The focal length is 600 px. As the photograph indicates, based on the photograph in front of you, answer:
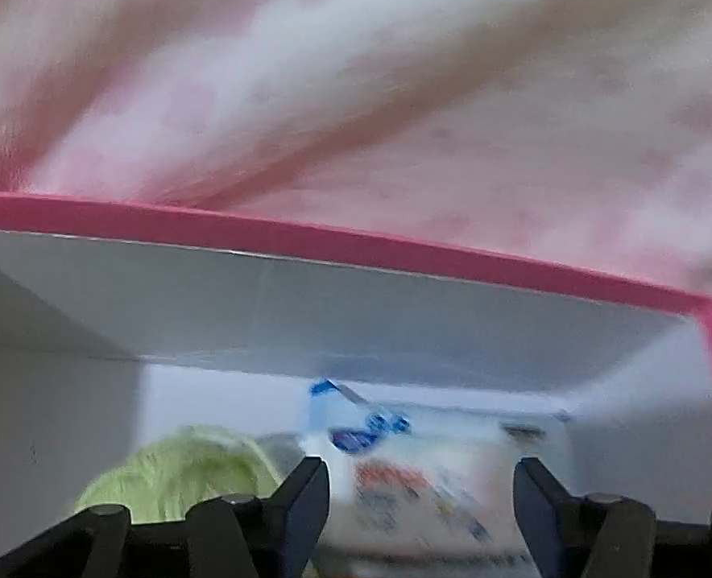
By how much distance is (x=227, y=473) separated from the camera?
0.172 meters

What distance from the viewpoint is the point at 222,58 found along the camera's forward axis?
0.161 metres

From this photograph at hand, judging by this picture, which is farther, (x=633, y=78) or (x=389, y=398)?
(x=389, y=398)

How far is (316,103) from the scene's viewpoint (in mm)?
172

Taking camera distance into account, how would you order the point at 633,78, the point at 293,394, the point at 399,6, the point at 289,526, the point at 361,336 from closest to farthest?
the point at 289,526 → the point at 399,6 → the point at 633,78 → the point at 361,336 → the point at 293,394

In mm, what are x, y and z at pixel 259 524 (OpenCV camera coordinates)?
(-18, 42, 102)

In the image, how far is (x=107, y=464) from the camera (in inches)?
8.59

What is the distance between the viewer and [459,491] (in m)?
0.210

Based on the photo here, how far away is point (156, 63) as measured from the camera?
160 mm

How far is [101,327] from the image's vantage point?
0.211 metres

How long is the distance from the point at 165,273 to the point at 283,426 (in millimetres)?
92

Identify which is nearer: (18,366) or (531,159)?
(531,159)

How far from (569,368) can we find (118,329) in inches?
7.19

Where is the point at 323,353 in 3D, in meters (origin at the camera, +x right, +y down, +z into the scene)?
(-0.013, 0.025, 0.232)

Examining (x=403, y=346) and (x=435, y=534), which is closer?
(x=435, y=534)

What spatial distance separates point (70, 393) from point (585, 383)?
22.6 centimetres

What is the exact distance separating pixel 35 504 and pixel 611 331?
23.5 cm

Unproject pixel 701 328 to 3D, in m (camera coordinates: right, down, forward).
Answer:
(0.131, 0.013, 0.204)

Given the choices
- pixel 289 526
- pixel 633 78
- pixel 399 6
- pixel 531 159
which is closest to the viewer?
pixel 289 526

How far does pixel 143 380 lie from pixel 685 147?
23.0 centimetres

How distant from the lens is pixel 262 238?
16.8 centimetres

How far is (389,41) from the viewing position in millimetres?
161

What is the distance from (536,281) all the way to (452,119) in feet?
0.191
